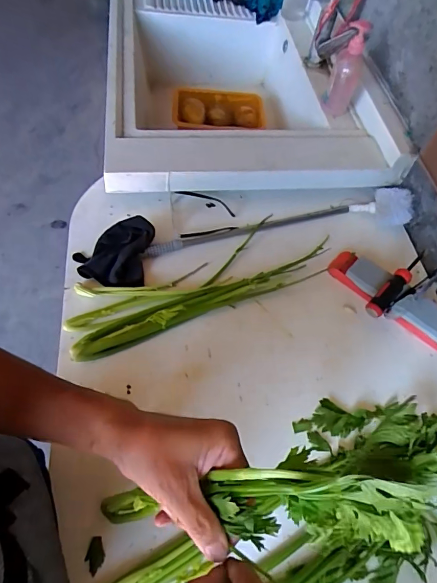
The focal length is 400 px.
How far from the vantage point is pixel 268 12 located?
3.752 feet

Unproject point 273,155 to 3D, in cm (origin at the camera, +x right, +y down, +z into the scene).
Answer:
(11.7, -29.4, 86.1)

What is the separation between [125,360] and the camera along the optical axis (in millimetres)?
650

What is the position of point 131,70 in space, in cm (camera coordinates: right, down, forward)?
(-21.4, -54.0, 96.2)

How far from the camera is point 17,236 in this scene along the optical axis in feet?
5.734

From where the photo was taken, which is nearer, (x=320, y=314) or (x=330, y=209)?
(x=320, y=314)

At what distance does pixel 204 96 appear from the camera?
112.3cm

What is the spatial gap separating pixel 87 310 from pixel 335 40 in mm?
845

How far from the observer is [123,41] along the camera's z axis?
3.332 feet

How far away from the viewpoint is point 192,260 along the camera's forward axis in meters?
0.779

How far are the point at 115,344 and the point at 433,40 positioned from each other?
0.801 metres

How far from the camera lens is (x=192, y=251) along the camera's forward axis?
0.784 meters

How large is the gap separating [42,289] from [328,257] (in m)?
1.276

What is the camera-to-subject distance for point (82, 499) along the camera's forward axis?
0.535m

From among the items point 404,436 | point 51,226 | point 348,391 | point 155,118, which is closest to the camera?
point 404,436

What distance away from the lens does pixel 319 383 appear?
65.5cm

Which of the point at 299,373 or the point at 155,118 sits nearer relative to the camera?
the point at 299,373

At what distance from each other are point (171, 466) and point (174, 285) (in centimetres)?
45.6

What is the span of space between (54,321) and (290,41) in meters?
1.254

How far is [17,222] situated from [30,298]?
40.5cm

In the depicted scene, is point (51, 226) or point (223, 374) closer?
point (223, 374)

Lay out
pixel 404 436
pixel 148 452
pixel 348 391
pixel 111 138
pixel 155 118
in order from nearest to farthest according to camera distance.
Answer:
pixel 404 436 → pixel 148 452 → pixel 348 391 → pixel 111 138 → pixel 155 118

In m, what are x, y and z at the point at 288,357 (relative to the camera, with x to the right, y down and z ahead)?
(0.115, 0.110, 0.676)
